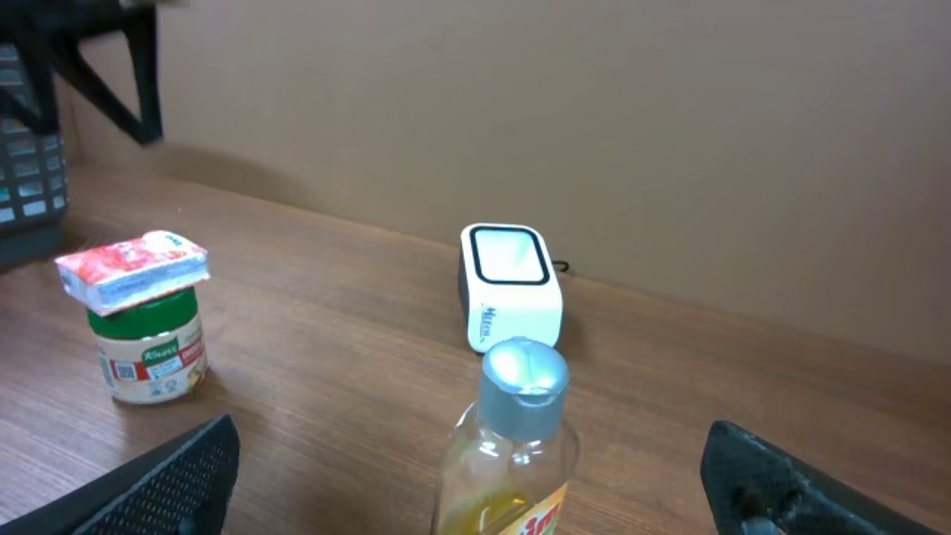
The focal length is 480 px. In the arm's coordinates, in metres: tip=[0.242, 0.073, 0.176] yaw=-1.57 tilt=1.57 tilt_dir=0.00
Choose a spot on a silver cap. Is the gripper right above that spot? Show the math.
Silver cap: pixel (523, 387)
Spot straight below the gripper: below the image
Error right in the image ≈ 0.022 m
Error up in the image ≈ 0.061 m
Image right, in the arm's axes = (cos(yaw), sin(yaw)) = (cos(-1.57), sin(-1.57)) = (0.001, -1.000)
Image up, in the arm's axes = (-sin(yaw), cos(yaw)) = (1.000, 0.001)
Move = error right · image right + error up · image up = 0.022 · (0.001, -1.000) + 0.061 · (1.000, 0.001) = (0.061, -0.022) m
New position = tip + move = (0.242, 0.073) + (0.061, -0.022) = (0.303, 0.051) m
Length of the move = √(0.061² + (-0.022)²) = 0.065 m
Lined up (within 0.02 m)? 0.065 ≥ 0.02, so no
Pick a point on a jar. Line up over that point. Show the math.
Jar: pixel (150, 344)
Spot straight below the gripper: below the image
Error right in the image ≈ -0.208 m
Error up in the image ≈ 0.203 m
Image right, in the arm's axes = (cos(yaw), sin(yaw)) = (cos(-1.57), sin(-1.57)) = (0.001, -1.000)
Image up, in the arm's axes = (-sin(yaw), cos(yaw)) = (1.000, 0.001)
Move = error right · image right + error up · image up = -0.208 · (0.001, -1.000) + 0.203 · (1.000, 0.001) = (0.203, 0.208) m
New position = tip + move = (0.242, 0.073) + (0.203, 0.208) = (0.445, 0.281) m
Length of the move = √(0.203² + 0.208²) = 0.291 m
Lined up to begin with (within 0.02 m)? 0.291 ≥ 0.02, so no
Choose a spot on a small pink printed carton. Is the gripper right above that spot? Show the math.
Small pink printed carton: pixel (130, 272)
Spot straight below the gripper: below the image
Error right in the image ≈ -0.209 m
Error up in the image ≈ 0.199 m
Image right, in the arm's axes = (cos(yaw), sin(yaw)) = (cos(-1.57), sin(-1.57)) = (0.001, -1.000)
Image up, in the arm's axes = (-sin(yaw), cos(yaw)) = (1.000, 0.001)
Move = error right · image right + error up · image up = -0.209 · (0.001, -1.000) + 0.199 · (1.000, 0.001) = (0.199, 0.209) m
New position = tip + move = (0.242, 0.073) + (0.199, 0.209) = (0.441, 0.282) m
Length of the move = √(0.199² + 0.209²) = 0.289 m
Lined up (within 0.02 m)? 0.289 ≥ 0.02, so no
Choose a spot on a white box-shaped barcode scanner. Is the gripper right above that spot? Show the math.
White box-shaped barcode scanner: pixel (510, 292)
Spot straight below the gripper: below the image
Error right in the image ≈ 0.048 m
Error up in the image ≈ 0.324 m
Image right, in the arm's axes = (cos(yaw), sin(yaw)) = (cos(-1.57), sin(-1.57)) = (0.001, -1.000)
Image up, in the arm's axes = (-sin(yaw), cos(yaw)) = (1.000, 0.001)
Move = error right · image right + error up · image up = 0.048 · (0.001, -1.000) + 0.324 · (1.000, 0.001) = (0.324, -0.048) m
New position = tip + move = (0.242, 0.073) + (0.324, -0.048) = (0.566, 0.025) m
Length of the move = √(0.324² + (-0.048)²) = 0.328 m
Lined up (within 0.02 m)? 0.328 ≥ 0.02, so no
